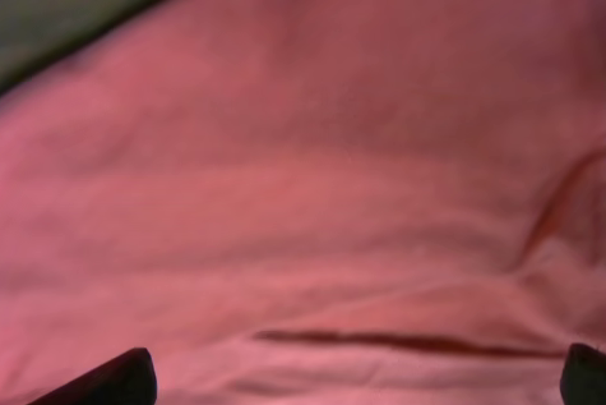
<question>Find the gripper-frame vertical offset from the pointing axis to the fabric at (311, 193). In cm, please.</question>
<answer>1.4 cm up</answer>
<question>Must the end effector translate rightward to align with the fabric at (311, 193)?</question>
<answer>nope</answer>
<question>I need the approach-axis distance from the fingertips to the fabric at (311, 193). In cm, please.</question>
<answer>approx. 8.7 cm</answer>
